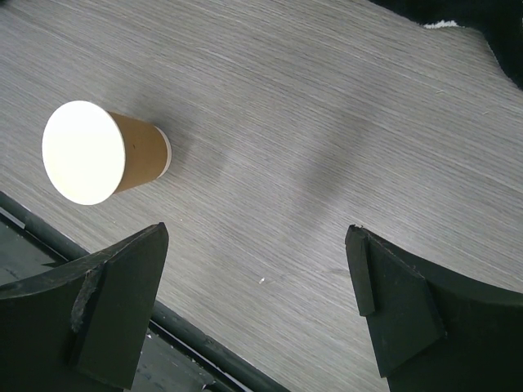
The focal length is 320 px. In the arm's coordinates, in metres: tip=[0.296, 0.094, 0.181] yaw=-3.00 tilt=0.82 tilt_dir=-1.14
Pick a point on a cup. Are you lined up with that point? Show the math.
Cup: pixel (100, 153)
Where the gripper would land if lowered straight down: (311, 198)
Error right in the image ≈ -0.162 m
Error up in the image ≈ 0.041 m
Image right, in the arm's axes = (cos(yaw), sin(yaw)) = (cos(-3.00), sin(-3.00)) = (-0.990, -0.141)
Image up, in the arm's axes = (-sin(yaw), cos(yaw)) = (0.141, -0.990)
Move = error right × image right + error up × image up = -0.162 × (-0.990, -0.141) + 0.041 × (0.141, -0.990) = (0.166, -0.018) m
Goal = tip + move = (0.296, 0.094) + (0.166, -0.018) = (0.462, 0.076) m
Length of the move = √(0.166² + (-0.018)²) = 0.167 m
Lined up (within 0.02 m)? 0.167 ≥ 0.02, so no
